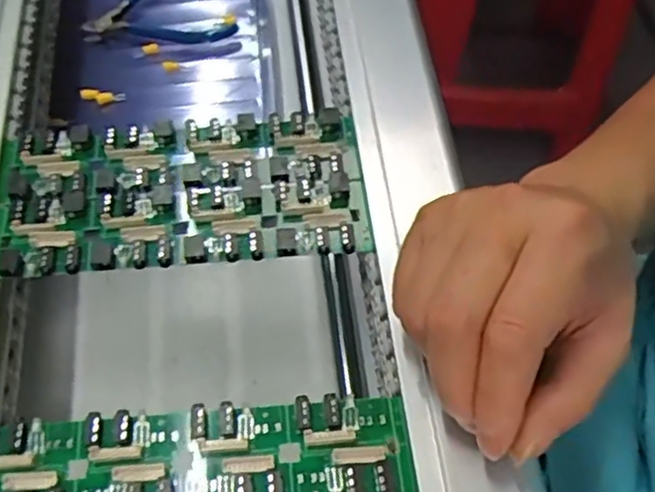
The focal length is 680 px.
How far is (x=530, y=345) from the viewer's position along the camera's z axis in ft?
0.73

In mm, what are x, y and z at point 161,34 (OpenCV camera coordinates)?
(-124, -156, 516)

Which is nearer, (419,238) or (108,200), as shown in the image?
(419,238)

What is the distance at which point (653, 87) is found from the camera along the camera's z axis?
42.9cm

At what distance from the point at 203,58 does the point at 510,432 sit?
0.38 m

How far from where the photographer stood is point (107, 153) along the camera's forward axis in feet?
1.14

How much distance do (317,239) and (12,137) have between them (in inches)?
6.85

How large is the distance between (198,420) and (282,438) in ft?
0.12

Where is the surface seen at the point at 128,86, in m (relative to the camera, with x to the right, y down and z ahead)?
(-0.142, -0.113, 0.489)

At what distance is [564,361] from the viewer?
0.820 ft

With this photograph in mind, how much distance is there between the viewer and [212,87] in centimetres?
48.9

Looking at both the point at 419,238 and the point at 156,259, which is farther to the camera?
the point at 156,259

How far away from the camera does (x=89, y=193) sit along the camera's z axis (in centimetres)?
33.9

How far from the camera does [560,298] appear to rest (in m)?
0.23

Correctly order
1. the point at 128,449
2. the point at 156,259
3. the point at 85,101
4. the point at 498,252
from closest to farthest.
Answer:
the point at 498,252
the point at 128,449
the point at 156,259
the point at 85,101

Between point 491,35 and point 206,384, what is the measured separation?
1.10 meters

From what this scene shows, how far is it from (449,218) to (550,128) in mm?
1110

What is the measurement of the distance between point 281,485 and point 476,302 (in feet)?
0.34

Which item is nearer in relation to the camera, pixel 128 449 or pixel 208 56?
pixel 128 449

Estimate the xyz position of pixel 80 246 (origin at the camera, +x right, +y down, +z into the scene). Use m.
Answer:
(-0.118, 0.000, 0.318)

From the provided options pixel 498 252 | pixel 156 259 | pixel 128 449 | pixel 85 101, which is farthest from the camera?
pixel 85 101

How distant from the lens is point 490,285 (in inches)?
9.30

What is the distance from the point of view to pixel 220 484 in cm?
26.1
